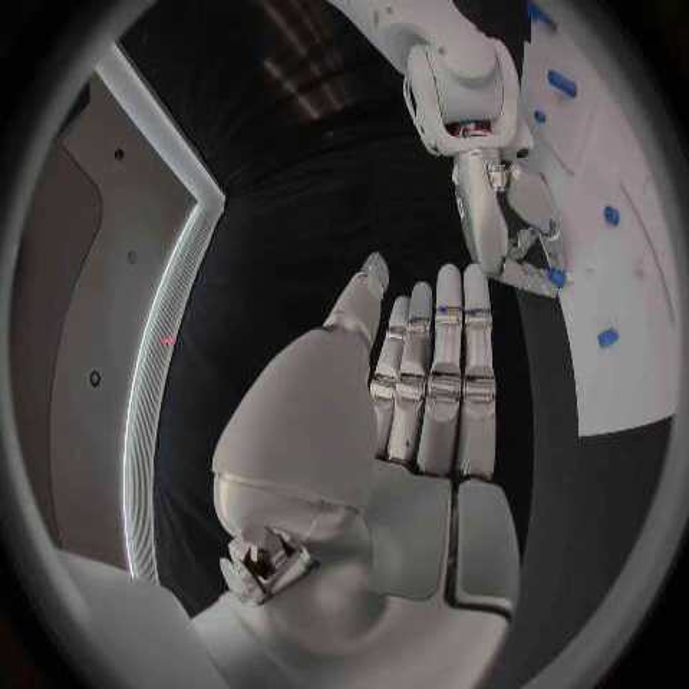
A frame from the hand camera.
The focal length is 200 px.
- Seen from the camera, which is farther off, the surface at 290,151 or the surface at 445,174?
- The surface at 290,151.
- Please report the distance between the lens and the surface at 266,216. Give it in centimeters.
- 108.5 cm.
- i need the depth for the surface at 220,183
Give it in centimeters.
- 123.4 cm.
- Give me the range from the camera to the surface at 312,128. Give it in centimeters.
- 105.7 cm.
